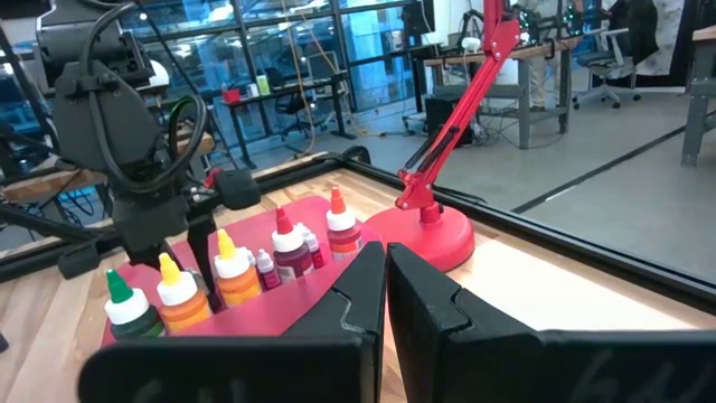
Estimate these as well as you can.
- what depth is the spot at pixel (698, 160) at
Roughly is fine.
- 231 cm
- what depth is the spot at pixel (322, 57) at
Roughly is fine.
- 405 cm
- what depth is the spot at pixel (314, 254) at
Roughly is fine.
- 44 cm
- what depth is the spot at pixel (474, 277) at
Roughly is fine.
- 39 cm
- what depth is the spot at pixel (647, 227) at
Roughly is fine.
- 175 cm
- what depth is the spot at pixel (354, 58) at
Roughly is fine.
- 430 cm
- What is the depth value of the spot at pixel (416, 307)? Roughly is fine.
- 7 cm
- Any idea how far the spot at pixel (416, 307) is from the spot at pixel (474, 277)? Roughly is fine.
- 34 cm
